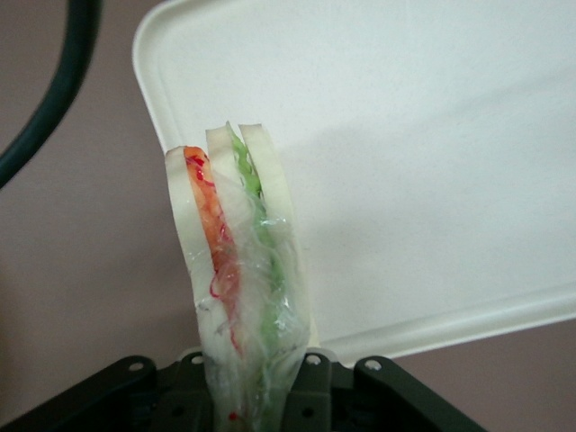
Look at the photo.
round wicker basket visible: no
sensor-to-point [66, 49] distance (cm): 23.7
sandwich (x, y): [238, 278]
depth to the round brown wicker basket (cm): no round brown wicker basket in view
